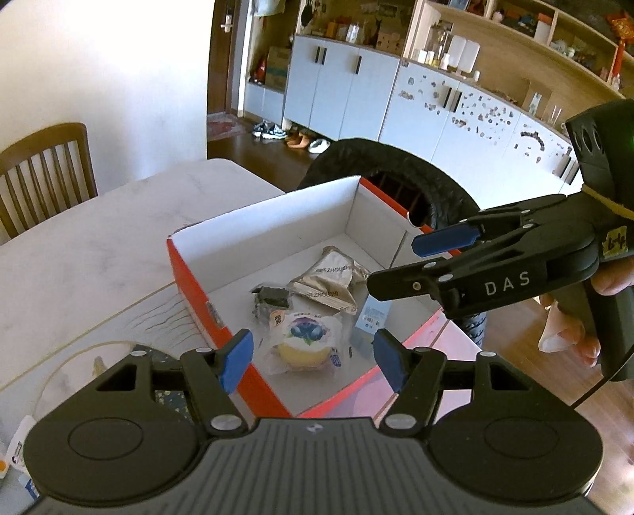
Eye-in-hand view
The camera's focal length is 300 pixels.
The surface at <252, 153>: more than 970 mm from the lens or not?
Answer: Yep.
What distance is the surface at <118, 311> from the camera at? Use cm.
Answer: 31.3
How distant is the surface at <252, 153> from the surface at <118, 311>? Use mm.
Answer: 2222
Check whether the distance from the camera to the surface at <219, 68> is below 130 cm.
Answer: Nope.
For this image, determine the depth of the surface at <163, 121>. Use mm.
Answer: 1023
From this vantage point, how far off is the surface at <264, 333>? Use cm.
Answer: 33.3
